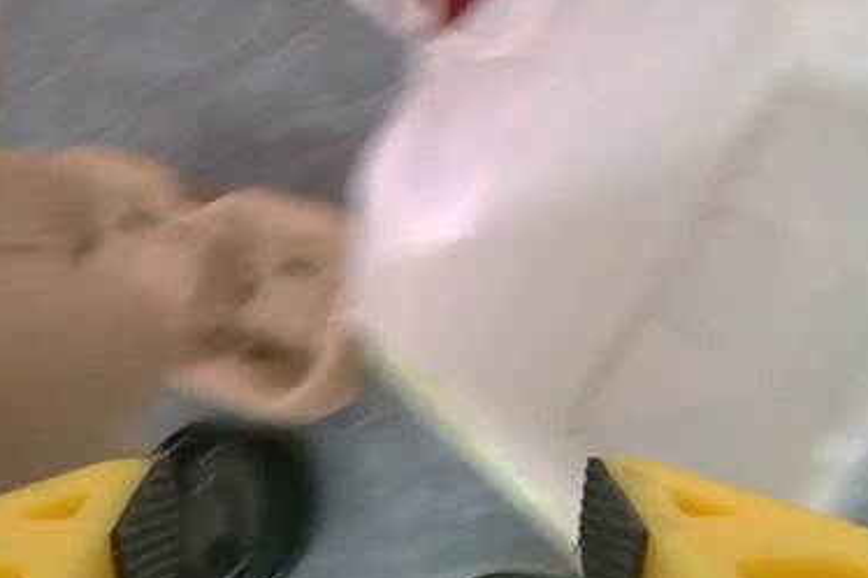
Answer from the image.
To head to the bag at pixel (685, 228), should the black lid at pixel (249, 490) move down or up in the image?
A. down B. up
B. up
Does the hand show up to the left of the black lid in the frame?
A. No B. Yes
A. No
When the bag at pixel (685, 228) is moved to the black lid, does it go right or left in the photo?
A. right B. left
B. left
